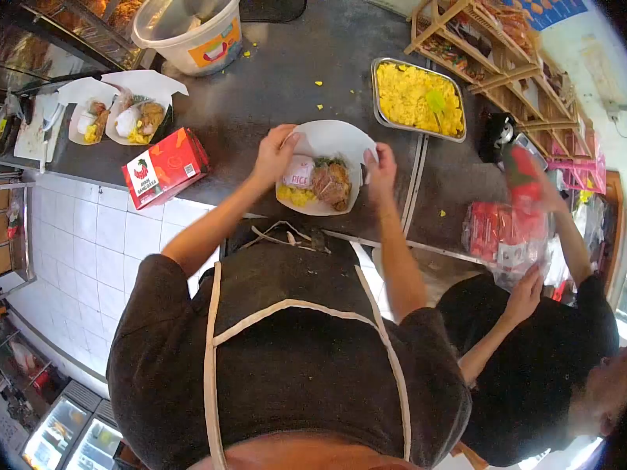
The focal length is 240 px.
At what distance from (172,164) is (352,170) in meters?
0.395

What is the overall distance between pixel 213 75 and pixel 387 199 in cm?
54.1

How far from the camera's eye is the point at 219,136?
523mm

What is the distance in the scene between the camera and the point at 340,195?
21.81 inches

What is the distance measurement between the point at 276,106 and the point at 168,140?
0.910 feet

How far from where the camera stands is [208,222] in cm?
35.9

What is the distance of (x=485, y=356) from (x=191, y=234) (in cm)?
67.1

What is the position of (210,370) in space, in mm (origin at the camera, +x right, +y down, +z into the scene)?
(-78, 105, 151)

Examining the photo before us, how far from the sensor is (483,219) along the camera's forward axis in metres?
0.609

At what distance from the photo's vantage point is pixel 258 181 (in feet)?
1.341

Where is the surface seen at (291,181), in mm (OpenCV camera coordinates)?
(-49, -121, 529)

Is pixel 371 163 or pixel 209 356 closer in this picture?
pixel 209 356

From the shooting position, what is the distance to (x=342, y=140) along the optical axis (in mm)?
516

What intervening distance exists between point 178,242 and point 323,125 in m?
0.379

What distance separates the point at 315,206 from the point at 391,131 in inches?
11.88

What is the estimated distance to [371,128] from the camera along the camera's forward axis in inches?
23.06

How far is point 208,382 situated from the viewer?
143 millimetres

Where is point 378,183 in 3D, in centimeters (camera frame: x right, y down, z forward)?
(13.0, -10.2, 46.3)

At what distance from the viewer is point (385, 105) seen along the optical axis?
1.729ft
